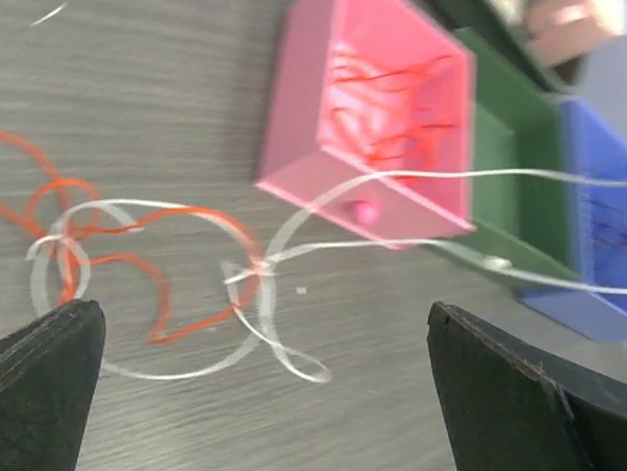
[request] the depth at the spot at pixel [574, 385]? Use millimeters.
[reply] Around 91 mm.
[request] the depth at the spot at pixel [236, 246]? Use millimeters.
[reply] Around 375 mm.
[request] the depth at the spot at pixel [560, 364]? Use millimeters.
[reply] Around 102 mm.
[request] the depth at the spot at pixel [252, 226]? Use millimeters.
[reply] Around 388 mm.
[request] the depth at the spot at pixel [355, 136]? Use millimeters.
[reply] Around 474 mm.
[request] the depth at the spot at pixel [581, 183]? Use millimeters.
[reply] Around 578 mm.
